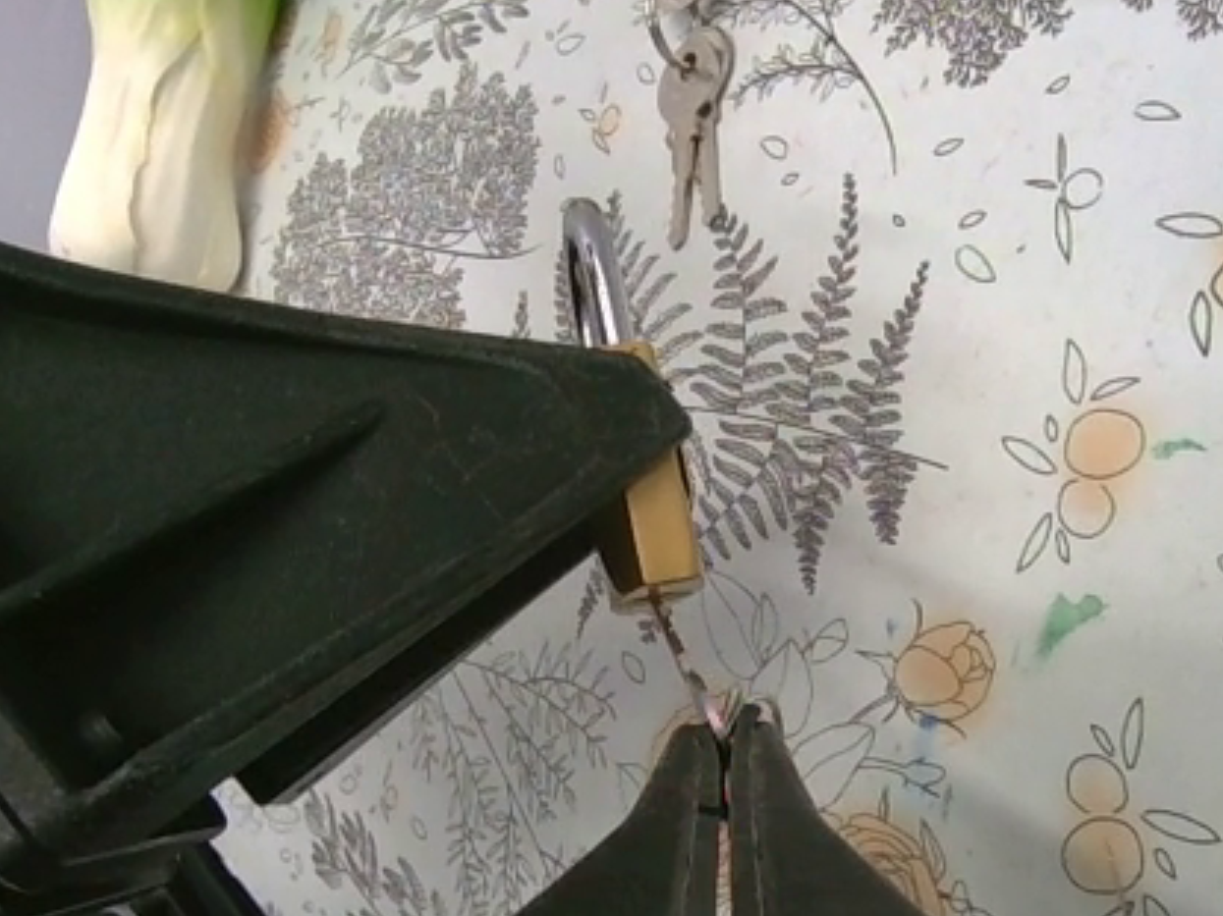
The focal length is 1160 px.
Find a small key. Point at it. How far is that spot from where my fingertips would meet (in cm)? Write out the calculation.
Where the fingertips would meet: at (729, 754), depth: about 14.9 cm
Small key: at (696, 83), depth: about 24.5 cm
Ahead = object depth - fingertip depth = 24.5 - 14.9 = 9.6 cm
Right of the fingertips: about -0.8 cm
Down from the fingertips: about -13.0 cm
Distance = sqrt(ahead^2 + right^2 + down^2) = sqrt(9.6^2 + (-0.8)^2 + (-13.0)^2) = 16.2 cm
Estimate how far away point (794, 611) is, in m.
0.214
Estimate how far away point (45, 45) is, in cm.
53.0
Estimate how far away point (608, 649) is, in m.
0.249
